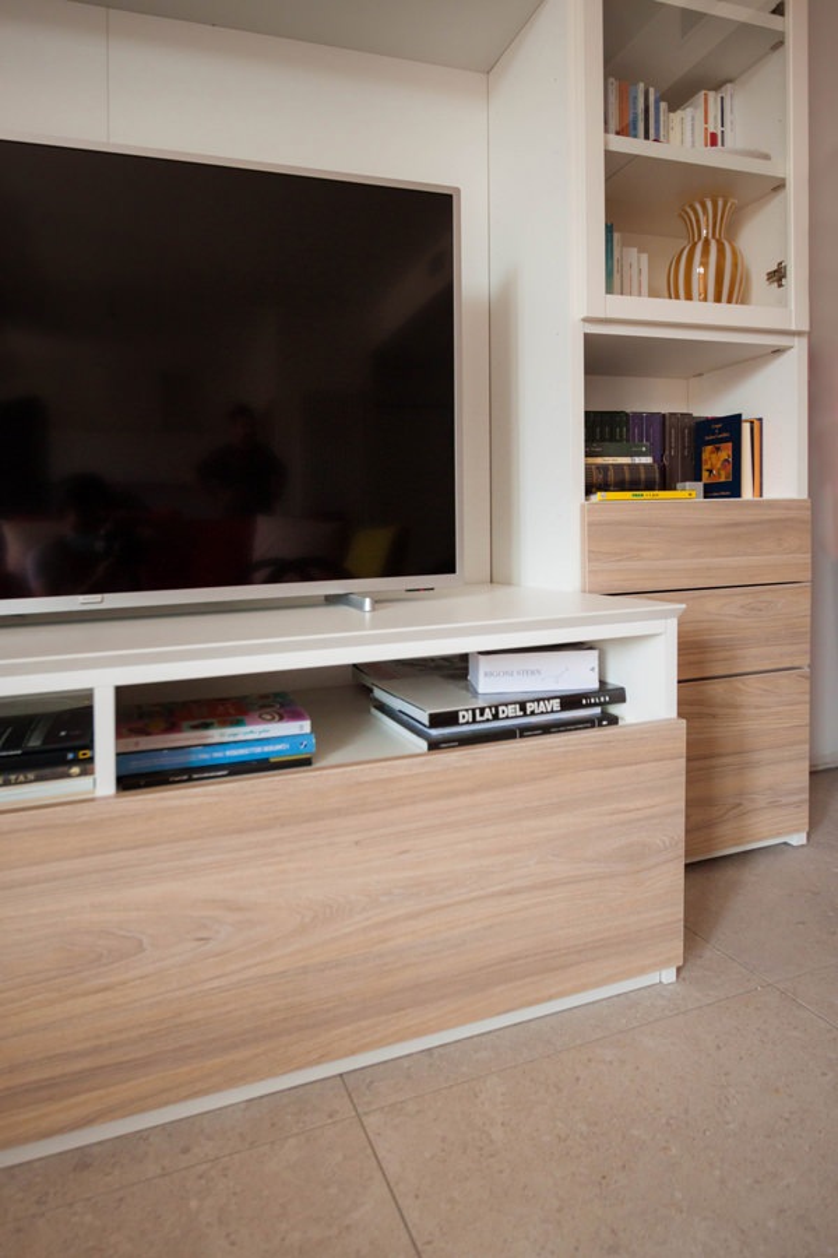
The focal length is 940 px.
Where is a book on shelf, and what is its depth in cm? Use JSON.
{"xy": [482, 709], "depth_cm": 124.9}
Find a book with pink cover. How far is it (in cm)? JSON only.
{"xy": [208, 720], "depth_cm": 118.4}
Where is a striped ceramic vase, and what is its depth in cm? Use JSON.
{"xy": [707, 255], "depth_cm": 175.6}
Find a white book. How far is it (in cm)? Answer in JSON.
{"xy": [534, 670], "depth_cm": 132.5}
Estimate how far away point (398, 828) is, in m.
1.157
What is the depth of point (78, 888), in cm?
102.9
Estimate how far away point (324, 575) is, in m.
1.448
